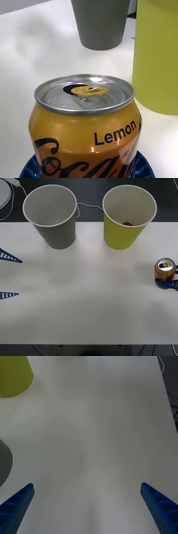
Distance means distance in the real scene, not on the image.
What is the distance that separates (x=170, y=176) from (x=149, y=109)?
0.474 feet

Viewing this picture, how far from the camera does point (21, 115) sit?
358 mm

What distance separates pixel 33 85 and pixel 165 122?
36.3 centimetres

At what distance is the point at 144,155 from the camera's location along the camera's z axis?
0.271 metres

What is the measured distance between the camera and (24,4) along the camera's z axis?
1.191 meters

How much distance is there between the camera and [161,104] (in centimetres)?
31.3

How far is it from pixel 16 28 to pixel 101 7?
0.497 m

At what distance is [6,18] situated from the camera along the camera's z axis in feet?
2.720

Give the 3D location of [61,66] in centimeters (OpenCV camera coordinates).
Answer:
(-9.3, -7.4, 49.2)

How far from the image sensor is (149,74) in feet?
0.925

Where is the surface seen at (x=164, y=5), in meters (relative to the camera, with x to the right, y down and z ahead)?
(0.092, -0.102, 0.186)

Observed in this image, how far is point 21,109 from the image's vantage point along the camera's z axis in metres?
0.371

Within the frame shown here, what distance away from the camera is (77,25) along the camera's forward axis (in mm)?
526

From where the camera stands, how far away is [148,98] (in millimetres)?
324

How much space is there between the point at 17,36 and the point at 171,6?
66.1 centimetres

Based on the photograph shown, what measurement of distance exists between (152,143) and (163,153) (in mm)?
26

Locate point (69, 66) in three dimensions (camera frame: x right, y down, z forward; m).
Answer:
(-0.064, -0.072, 0.488)

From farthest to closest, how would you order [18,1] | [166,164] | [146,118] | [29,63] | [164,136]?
1. [18,1]
2. [29,63]
3. [146,118]
4. [164,136]
5. [166,164]

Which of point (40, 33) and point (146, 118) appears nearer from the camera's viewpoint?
point (146, 118)

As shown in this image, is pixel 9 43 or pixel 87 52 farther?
pixel 9 43

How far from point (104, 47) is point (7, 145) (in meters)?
0.419

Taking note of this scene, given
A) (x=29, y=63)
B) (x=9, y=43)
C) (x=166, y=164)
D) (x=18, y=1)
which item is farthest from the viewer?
(x=18, y=1)

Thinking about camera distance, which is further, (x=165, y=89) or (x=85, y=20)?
(x=85, y=20)
